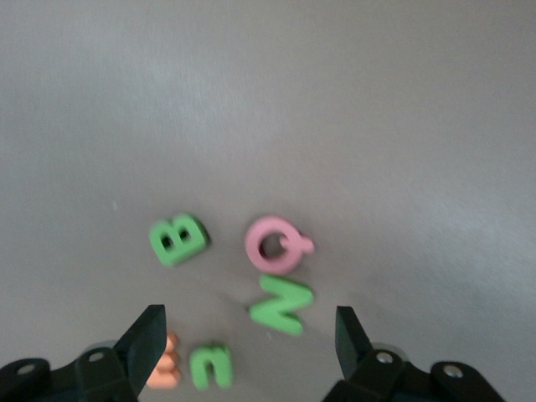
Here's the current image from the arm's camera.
<question>The green letter at (272, 313) — how far ahead of the fingertips along the approach axis? Answer in centimeters. Just the number.</question>
<answer>3.0</answer>
<question>Does the green letter at (272, 313) sit on the left-hand side of the gripper in this picture? Yes or no?</question>
<answer>No.</answer>
